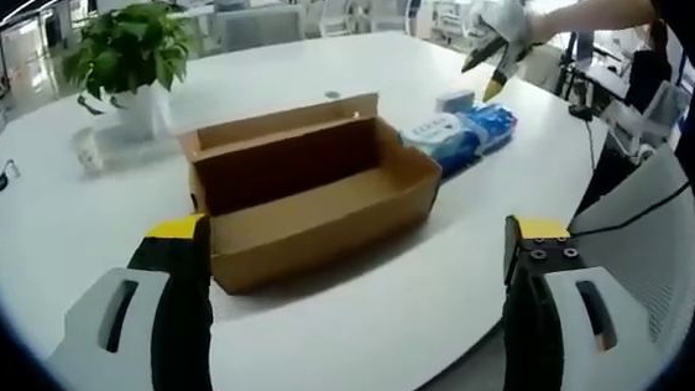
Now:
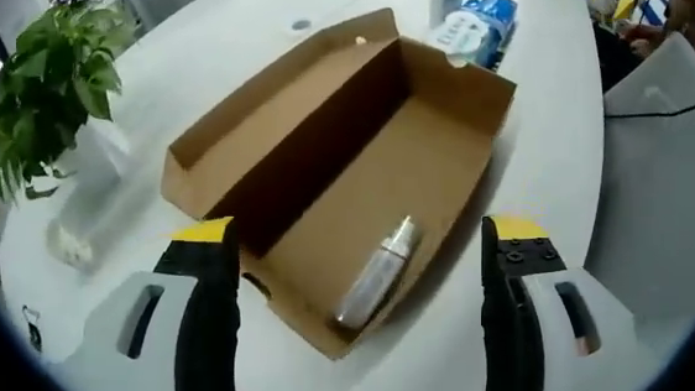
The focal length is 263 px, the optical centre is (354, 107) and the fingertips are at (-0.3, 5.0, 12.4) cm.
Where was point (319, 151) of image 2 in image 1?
[286, 168]
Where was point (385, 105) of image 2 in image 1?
[353, 164]
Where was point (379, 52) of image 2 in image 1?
[353, 121]
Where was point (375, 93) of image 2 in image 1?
[343, 150]
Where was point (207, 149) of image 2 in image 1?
[220, 144]
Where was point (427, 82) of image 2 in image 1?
[387, 157]
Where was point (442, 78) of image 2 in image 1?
[396, 154]
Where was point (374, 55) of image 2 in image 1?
[348, 121]
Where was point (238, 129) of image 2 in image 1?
[248, 140]
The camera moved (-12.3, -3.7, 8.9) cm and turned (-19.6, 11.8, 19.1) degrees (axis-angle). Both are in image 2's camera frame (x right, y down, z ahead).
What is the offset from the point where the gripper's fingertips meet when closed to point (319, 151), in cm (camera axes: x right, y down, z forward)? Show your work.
Match in image 1: (286, 168)
Lens distortion: small
Corrected for the turn = (286, 168) rotated by (19.6, -11.8, -19.1) degrees = (238, 108)
Shift in x = 238 - 319 = -81 px
Pixels from centre = 238 - 354 = -116 px
Depth = (focal length * move right - pixels from centre * move ahead) / shift = (263 * (-12.3) - (-116) * 8.9) / (-81) = (-3234.9 - (-1032.4)) / (-81) = -2202.5 / (-81) = 27.2 cm
Right of the camera = (x - centre x) * depth / focal length = (319 - 354) * 27.2 / 263 = -3.6 cm
Down from the camera = (y - centre y) * depth / focal length = (151 - 107) * 27.2 / 263 = 4.6 cm
Offset = (right, down, depth) - fingertips = (-3.6, 4.6, 27.2) - (-0.3, 5.0, 12.4) = (-3.3, -0.4, 14.8) cm
Between the fingers? no
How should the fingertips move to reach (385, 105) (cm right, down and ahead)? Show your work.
Match in image 1: (353, 164)
Lens distortion: small
Corrected for the turn = (353, 164) rotated by (19.6, -11.8, -19.1) degrees = (303, 81)
Shift in x = 303 - 385 = -82 px
Pixels from centre = 303 - 354 = -51 px
Depth = (focal length * move right - pixels from centre * move ahead) / shift = (263 * (-12.3) - (-51) * 8.9) / (-82) = (-3234.9 - (-453.9)) / (-82) = -2781 / (-82) = 33.9 cm
Right of the camera = (x - centre x) * depth / focal length = (385 - 354) * 33.9 / 263 = 4.0 cm
Down from the camera = (y - centre y) * depth / focal length = (105 - 107) * 33.9 / 263 = -0.3 cm
Offset = (right, down, depth) - fingertips = (4.0, -0.3, 33.9) - (-0.3, 5.0, 12.4) = (4.3, -5.3, 21.5) cm
Between the fingers? no
